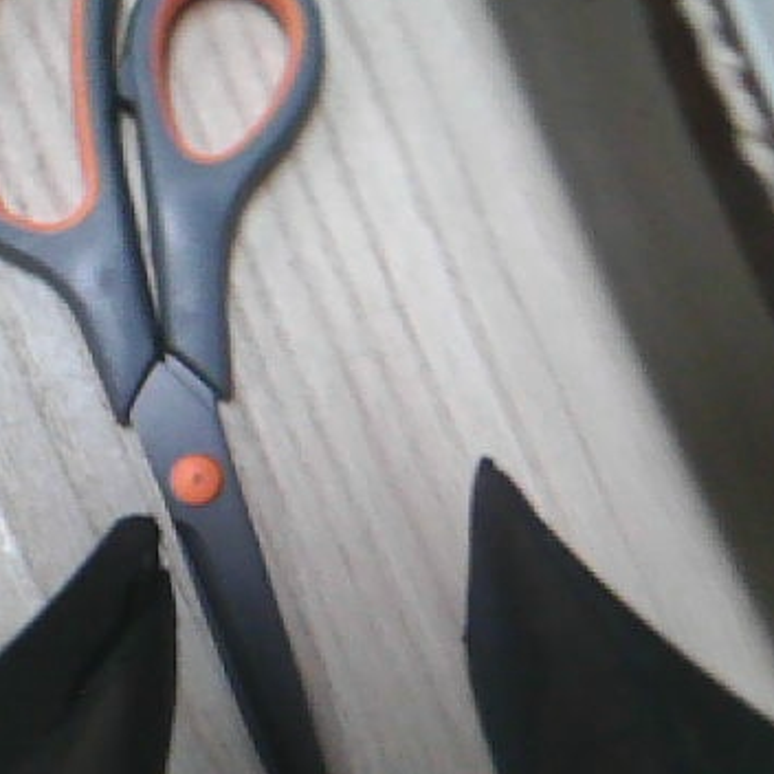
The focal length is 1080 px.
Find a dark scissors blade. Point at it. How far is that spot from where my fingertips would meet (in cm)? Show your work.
Where the fingertips would meet: at (335, 590), depth: about 11.7 cm
Dark scissors blade: at (174, 407), depth: about 21.1 cm
Ahead = object depth - fingertip depth = 21.1 - 11.7 = 9.4 cm
Right of the fingertips: about -2.9 cm
Down from the fingertips: about -1.0 cm
Total distance = sqrt(ahead^2 + right^2 + down^2) = sqrt(9.4^2 + (-2.9)^2 + (-1.0)^2) = 9.9 cm
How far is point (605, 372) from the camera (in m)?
0.236
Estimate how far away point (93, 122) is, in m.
0.214
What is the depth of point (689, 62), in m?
0.162
